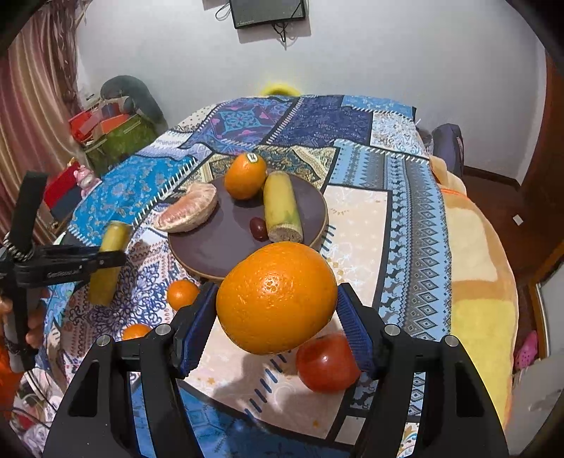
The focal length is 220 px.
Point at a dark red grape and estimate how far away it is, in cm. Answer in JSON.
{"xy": [258, 227], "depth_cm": 23.7}
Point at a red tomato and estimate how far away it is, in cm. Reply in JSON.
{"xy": [326, 363], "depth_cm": 12.3}
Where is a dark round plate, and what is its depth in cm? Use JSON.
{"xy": [219, 247], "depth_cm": 24.1}
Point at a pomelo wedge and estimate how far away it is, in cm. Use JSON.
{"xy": [187, 212], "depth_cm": 24.8}
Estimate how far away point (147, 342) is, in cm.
6.4
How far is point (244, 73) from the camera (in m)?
1.048
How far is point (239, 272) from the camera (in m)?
0.104
